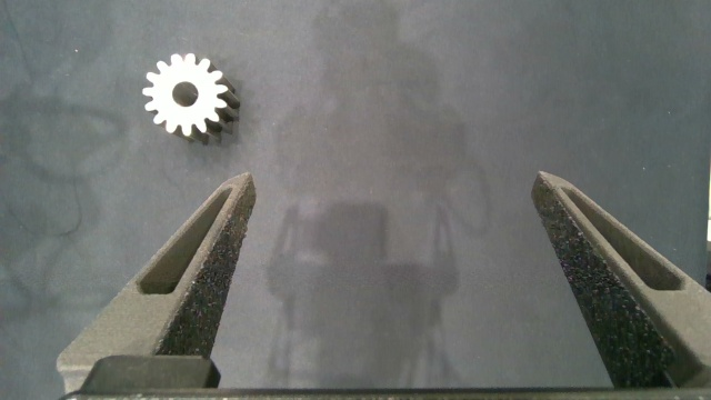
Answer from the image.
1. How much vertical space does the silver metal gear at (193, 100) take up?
3.0 centimetres
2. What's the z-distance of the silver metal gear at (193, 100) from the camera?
23.8 centimetres
